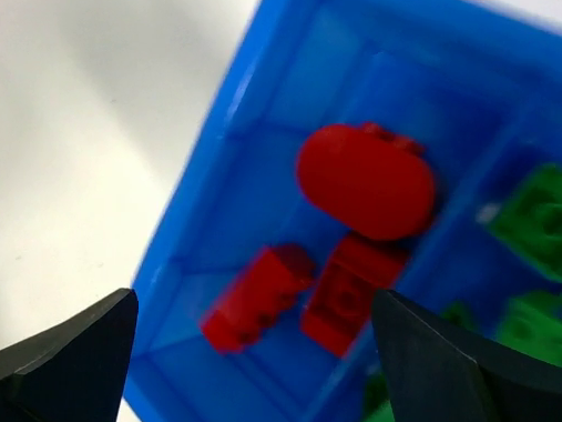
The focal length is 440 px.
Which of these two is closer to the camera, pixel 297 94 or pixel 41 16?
pixel 297 94

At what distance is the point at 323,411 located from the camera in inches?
6.85

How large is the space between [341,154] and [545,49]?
0.289ft

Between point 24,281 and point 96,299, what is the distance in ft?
0.351

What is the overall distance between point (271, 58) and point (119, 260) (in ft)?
0.717

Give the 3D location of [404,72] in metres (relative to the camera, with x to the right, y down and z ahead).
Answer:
(0.057, -0.063, 0.207)

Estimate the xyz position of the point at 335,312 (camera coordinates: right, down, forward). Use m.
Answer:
(0.026, 0.048, 0.206)

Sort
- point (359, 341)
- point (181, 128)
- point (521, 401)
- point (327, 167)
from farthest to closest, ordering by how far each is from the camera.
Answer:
point (181, 128), point (327, 167), point (359, 341), point (521, 401)

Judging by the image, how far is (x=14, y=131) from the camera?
0.399 m

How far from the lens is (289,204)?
0.743 feet

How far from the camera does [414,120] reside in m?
0.207

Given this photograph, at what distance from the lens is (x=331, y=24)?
17.2cm

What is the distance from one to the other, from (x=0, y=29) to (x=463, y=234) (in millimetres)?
456

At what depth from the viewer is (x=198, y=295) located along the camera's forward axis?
212 millimetres

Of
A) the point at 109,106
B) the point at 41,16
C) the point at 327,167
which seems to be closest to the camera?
the point at 327,167

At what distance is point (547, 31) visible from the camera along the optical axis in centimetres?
11.4

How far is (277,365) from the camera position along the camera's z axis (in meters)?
0.240

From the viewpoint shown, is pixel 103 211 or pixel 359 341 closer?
pixel 359 341

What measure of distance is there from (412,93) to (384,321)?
0.119 metres

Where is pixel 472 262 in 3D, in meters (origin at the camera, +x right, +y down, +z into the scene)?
(0.084, 0.023, 0.192)

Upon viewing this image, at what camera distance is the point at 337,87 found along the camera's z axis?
19.9cm

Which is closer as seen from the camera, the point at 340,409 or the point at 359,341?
the point at 359,341

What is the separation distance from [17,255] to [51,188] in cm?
8.5
